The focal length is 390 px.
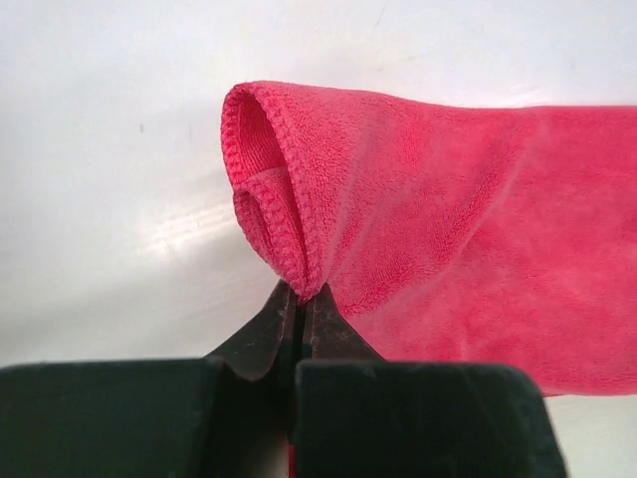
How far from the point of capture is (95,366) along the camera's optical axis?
0.109ft

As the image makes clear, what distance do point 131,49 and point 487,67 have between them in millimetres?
207

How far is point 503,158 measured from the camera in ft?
0.680

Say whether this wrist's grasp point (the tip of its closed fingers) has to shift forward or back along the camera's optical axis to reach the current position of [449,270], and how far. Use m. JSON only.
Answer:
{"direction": "forward", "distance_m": 0.059}

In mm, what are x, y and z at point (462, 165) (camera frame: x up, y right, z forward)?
(42, 75, 206)

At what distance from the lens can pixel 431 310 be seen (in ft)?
0.692

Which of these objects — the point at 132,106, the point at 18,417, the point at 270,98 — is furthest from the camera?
the point at 132,106

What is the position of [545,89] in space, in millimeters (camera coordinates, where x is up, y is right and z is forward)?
(91, 131, 225)

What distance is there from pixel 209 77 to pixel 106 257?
122mm

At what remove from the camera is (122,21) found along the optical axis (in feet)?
0.730

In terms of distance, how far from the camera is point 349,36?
0.223 metres

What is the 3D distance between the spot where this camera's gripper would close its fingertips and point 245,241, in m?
0.091

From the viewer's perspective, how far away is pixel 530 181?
212 mm

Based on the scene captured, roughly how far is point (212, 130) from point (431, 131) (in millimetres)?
123

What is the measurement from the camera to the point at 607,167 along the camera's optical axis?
0.213 m

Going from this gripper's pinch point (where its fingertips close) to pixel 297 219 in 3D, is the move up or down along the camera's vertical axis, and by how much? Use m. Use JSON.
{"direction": "up", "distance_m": 0.024}

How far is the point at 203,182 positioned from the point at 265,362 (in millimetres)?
176

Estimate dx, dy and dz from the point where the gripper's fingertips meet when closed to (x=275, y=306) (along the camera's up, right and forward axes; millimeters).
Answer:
(-1, -7, -38)

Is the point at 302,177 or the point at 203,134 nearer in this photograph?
the point at 302,177

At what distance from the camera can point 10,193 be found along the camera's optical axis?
22.7 centimetres

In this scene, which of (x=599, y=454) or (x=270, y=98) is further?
(x=599, y=454)

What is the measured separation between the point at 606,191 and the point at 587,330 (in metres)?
0.077

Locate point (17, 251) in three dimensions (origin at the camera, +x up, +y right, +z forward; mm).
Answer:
(-4, -181, 229)

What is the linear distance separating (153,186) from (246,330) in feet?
0.542

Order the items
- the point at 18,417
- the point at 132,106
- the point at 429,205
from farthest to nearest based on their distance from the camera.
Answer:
the point at 132,106, the point at 429,205, the point at 18,417

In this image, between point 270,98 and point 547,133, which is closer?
point 270,98

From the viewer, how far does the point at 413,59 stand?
0.735 ft
